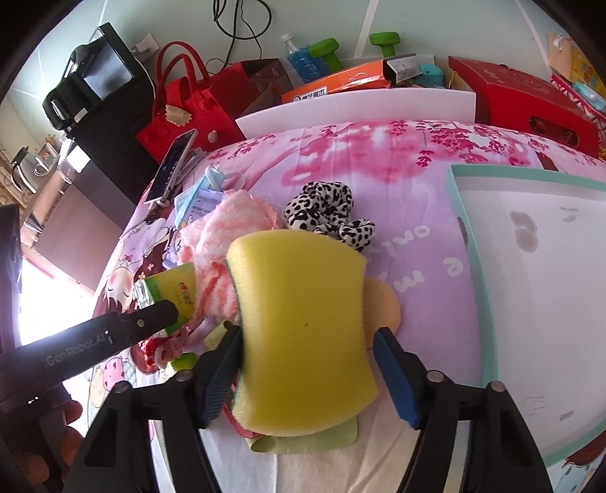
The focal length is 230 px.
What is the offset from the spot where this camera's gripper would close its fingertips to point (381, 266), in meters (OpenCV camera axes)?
(0.055, -0.037, 0.042)

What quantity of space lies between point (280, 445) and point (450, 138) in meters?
0.351

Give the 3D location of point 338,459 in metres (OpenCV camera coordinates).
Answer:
(0.020, 0.123, 0.111)

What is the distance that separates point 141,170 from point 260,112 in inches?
16.25

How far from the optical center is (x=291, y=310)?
0.101 metres

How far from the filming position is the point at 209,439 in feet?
0.458

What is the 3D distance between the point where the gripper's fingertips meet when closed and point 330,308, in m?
0.029

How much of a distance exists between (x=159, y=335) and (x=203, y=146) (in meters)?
0.440

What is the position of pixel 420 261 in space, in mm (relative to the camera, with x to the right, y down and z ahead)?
(85, -4, 162)

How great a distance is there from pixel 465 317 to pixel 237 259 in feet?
0.486

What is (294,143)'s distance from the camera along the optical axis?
296 mm

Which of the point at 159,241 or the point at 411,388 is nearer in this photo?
the point at 411,388

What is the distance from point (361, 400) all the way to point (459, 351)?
0.074 meters

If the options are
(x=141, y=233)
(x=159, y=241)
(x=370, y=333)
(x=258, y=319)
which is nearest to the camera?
(x=258, y=319)

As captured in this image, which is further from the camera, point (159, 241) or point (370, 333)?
point (159, 241)

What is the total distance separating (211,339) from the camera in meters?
0.156

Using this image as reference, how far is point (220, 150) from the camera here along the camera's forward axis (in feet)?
1.262

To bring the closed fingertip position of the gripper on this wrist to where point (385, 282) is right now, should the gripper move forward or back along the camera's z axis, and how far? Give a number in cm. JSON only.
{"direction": "forward", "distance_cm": 3.4}

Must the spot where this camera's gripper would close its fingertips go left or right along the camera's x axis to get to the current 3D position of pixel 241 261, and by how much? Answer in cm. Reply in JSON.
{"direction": "left", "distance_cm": 3.2}

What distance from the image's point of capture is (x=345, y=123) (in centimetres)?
29.6

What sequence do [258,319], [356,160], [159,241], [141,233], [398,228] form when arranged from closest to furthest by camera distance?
[258,319] < [398,228] < [356,160] < [159,241] < [141,233]

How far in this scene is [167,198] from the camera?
35.4cm

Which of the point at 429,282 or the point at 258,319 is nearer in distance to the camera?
the point at 258,319

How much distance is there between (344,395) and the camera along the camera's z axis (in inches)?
3.95

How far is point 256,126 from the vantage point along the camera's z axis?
0.363 m

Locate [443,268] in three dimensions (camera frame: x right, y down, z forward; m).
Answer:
(0.101, 0.001, 0.153)

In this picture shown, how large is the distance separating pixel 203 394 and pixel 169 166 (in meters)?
0.434
